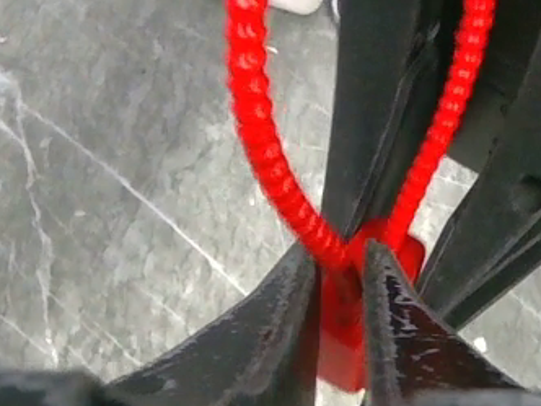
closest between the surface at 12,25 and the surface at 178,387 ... the surface at 178,387
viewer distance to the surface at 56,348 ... 423 millimetres
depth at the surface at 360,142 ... 164 millimetres
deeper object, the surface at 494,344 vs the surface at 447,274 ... the surface at 494,344
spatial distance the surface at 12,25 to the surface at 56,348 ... 227 millimetres
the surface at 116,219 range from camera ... 461 millimetres
